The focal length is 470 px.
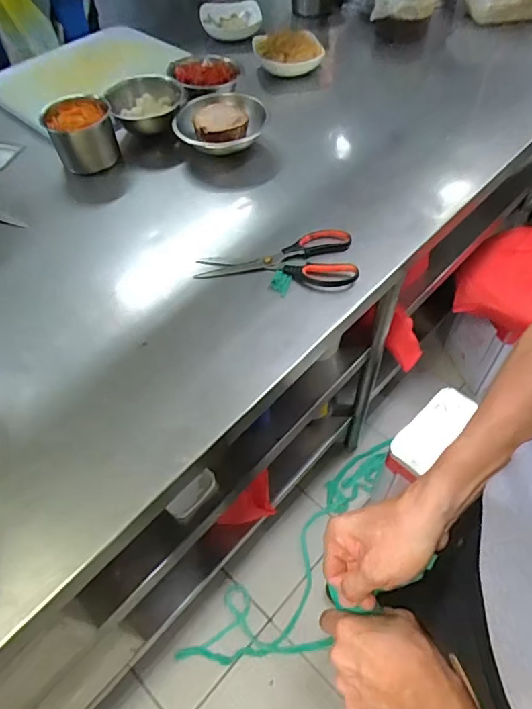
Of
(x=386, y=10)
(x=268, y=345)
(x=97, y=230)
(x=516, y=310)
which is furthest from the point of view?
(x=516, y=310)

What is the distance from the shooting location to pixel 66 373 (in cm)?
62.6

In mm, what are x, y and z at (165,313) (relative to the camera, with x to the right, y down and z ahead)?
(-143, -59, 673)

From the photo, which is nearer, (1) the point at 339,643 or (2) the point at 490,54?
(1) the point at 339,643

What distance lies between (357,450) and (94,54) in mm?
1284

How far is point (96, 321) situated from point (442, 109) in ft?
3.775

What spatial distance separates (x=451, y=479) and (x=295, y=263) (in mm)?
418

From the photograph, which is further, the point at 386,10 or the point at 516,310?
the point at 516,310

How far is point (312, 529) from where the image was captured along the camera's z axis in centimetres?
128.5

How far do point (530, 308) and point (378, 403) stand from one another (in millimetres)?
494

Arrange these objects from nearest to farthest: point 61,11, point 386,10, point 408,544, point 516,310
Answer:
point 408,544 → point 386,10 → point 516,310 → point 61,11

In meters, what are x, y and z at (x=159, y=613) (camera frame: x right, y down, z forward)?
(-0.222, 0.542, 0.986)

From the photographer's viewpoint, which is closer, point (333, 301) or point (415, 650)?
point (415, 650)

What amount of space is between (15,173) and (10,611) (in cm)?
76.4

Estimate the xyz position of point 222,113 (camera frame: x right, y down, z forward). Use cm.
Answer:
(-8.0, -43.9, 86.3)

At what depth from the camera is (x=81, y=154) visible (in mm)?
842

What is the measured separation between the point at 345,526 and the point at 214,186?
65.6cm

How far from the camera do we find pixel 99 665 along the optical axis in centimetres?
81.6

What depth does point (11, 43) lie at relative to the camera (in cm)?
221.5

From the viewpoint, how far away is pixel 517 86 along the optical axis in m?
1.290

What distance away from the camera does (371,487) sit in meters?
1.363

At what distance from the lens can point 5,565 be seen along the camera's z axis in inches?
19.33

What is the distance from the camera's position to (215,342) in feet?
2.142
